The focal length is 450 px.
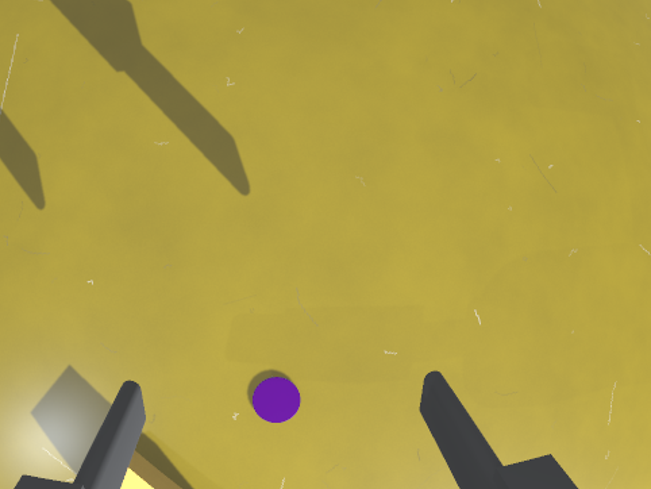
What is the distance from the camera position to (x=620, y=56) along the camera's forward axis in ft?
0.91

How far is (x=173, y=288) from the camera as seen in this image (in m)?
0.20

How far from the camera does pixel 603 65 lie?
271 mm

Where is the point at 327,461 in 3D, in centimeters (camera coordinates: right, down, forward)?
(0.4, 10.4, 20.1)

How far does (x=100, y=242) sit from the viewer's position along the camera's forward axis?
20.0 cm

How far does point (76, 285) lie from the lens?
0.20 m

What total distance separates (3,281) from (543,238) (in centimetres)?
29.2

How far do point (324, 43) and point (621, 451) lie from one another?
1.018 ft

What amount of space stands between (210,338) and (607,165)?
261 millimetres

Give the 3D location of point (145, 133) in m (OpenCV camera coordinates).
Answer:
(-0.092, -0.057, 0.212)

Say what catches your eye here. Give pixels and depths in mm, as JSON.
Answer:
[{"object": "coin", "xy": [276, 400], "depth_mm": 200}]

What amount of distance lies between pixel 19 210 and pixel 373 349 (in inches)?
7.62

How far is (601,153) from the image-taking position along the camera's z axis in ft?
0.84

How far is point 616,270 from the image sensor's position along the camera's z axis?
9.58 inches

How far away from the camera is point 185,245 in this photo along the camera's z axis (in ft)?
0.68
